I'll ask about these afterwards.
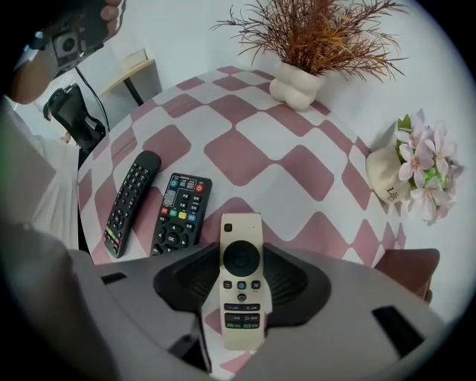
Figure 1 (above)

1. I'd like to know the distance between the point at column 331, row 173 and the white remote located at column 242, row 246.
Best guess: 17.9 cm.
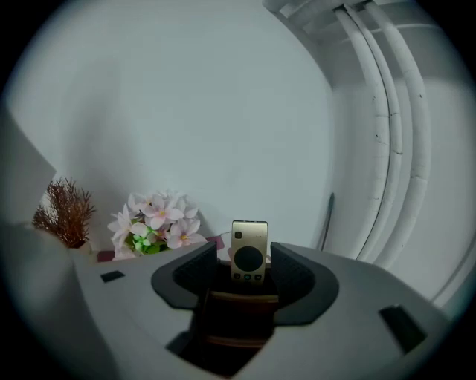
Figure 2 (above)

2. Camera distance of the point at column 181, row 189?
28.7 cm from the camera.
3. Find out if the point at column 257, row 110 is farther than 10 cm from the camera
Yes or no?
yes
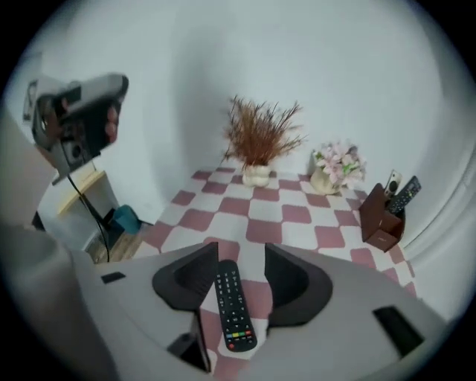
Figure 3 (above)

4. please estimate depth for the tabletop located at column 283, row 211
I'd say 30.9 cm.
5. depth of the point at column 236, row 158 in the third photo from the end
Roughly 15.3 cm.
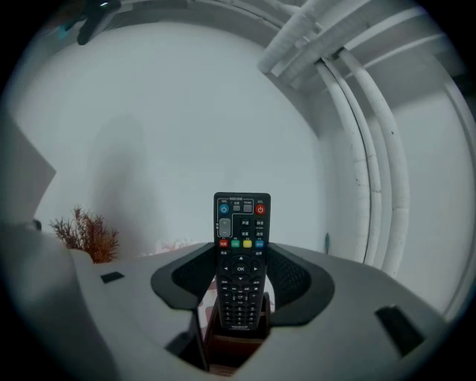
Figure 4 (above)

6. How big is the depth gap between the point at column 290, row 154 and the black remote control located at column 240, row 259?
50.9 cm behind.
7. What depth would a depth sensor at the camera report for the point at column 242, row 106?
About 49.6 cm from the camera.
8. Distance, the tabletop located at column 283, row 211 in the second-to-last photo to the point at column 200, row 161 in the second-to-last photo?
I'd say 40.6 cm.
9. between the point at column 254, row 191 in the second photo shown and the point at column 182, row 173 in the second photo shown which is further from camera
I think the point at column 254, row 191 in the second photo shown.
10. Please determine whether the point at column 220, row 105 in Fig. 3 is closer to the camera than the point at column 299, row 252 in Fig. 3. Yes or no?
no
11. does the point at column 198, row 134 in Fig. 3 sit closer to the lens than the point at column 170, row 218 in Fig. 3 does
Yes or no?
no
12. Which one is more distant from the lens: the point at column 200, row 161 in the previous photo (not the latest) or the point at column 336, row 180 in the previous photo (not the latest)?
The point at column 200, row 161 in the previous photo (not the latest).
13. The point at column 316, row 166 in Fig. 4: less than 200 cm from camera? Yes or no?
yes
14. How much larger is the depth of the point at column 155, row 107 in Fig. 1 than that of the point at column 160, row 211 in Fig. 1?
Close to 8.1 cm.
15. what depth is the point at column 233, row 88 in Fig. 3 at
It's about 30.0 cm away.
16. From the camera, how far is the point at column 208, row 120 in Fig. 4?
Looks like 41.9 cm.
